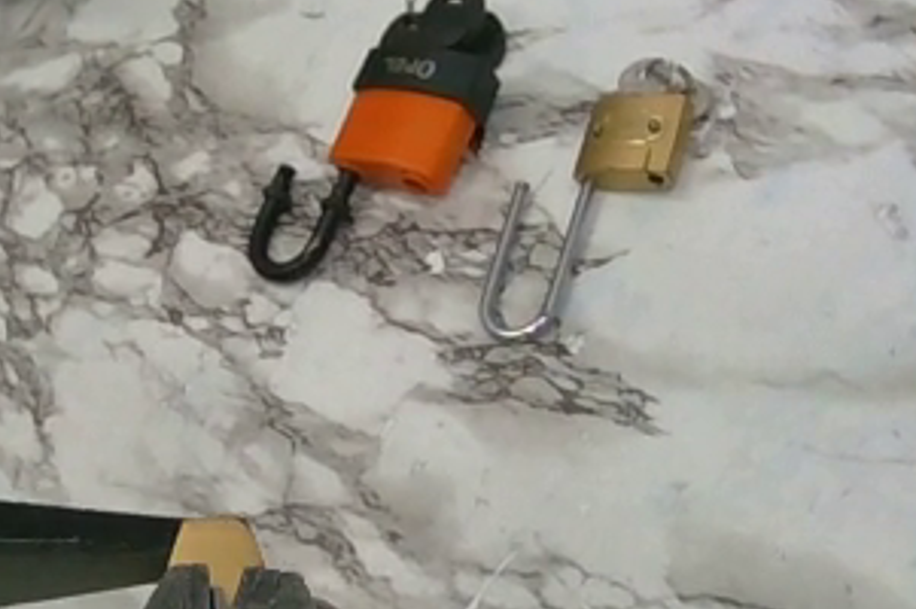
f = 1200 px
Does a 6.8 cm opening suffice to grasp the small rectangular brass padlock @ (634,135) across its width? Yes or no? Yes
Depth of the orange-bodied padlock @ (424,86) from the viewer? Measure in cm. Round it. Approx. 37 cm
